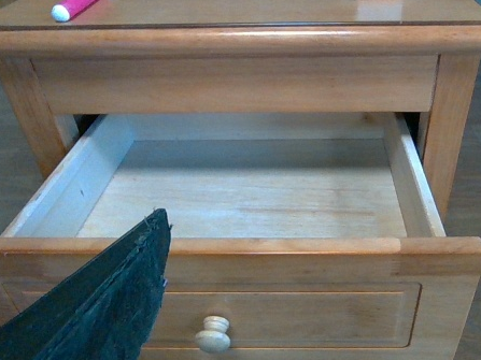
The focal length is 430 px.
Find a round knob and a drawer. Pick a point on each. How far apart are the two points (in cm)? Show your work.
Round knob: at (212, 340), depth: about 29.6 cm
Drawer: at (310, 242), depth: about 28.4 cm
Difference across the image: about 9.9 cm
Depth difference = 29.6 - 28.4 = 1.2 cm
Total distance = sqrt(difference across the image^2 + depth difference^2) = sqrt(9.9^2 + 1.2^2) = 10.0 cm
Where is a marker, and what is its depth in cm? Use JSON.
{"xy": [64, 11], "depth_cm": 38.5}
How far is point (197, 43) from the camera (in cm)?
37.1
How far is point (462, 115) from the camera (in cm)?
41.8
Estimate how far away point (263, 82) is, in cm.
40.0
